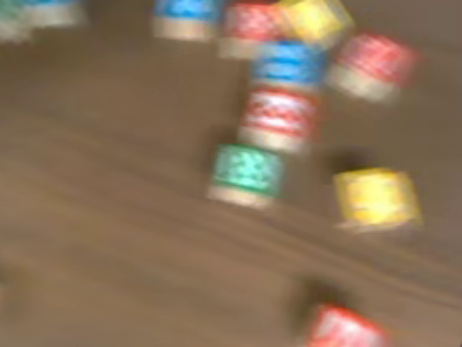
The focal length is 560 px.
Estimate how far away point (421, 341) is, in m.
0.351
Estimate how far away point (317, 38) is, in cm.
39.8
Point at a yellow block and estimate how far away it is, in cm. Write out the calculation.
Location: (377, 195)
Endpoints: (371, 169), (383, 228)
Span in the image = √((383 − 371)² + (228 − 169)²) = 60 px
True span ≈ 3.8 cm
Depth = focal length × true span / span in the image = 560 × 3.8 / 60 = 35.5 cm
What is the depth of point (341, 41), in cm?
42.8
